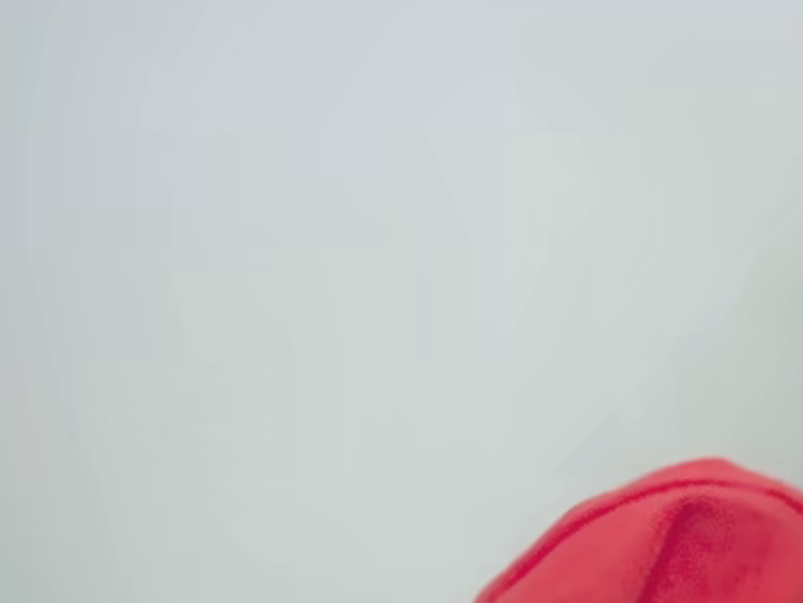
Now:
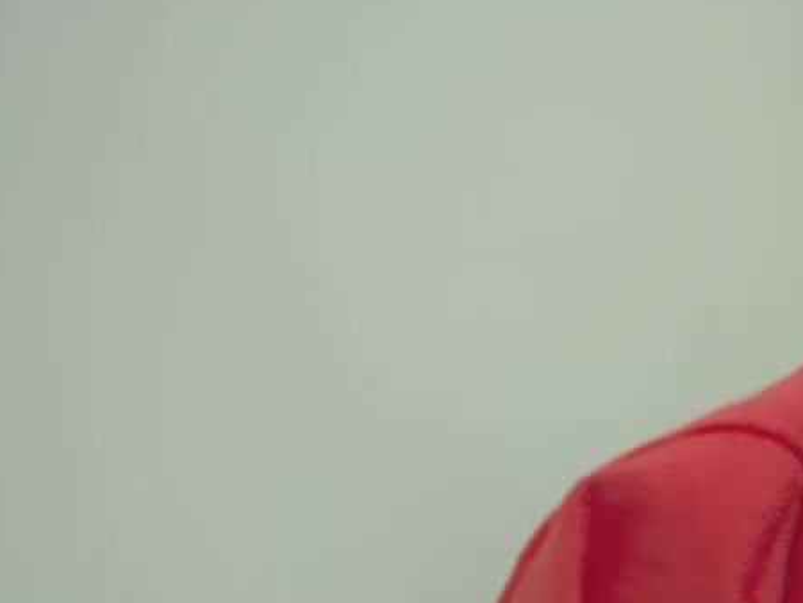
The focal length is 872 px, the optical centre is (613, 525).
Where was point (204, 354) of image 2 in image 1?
out of view
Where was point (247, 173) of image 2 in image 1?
out of view
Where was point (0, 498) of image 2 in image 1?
out of view
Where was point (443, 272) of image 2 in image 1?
out of view
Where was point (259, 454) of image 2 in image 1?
out of view
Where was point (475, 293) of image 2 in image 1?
out of view
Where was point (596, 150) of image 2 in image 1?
out of view
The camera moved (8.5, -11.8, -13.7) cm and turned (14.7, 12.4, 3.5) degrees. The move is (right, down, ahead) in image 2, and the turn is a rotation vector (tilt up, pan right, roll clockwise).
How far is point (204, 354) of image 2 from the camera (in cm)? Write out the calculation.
Match in image 1: out of view, so can't triangulate
Depth by eye ≈ 58.0 cm
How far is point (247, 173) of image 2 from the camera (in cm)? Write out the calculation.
Match in image 1: out of view, so can't triangulate
Depth by eye ≈ 58.1 cm
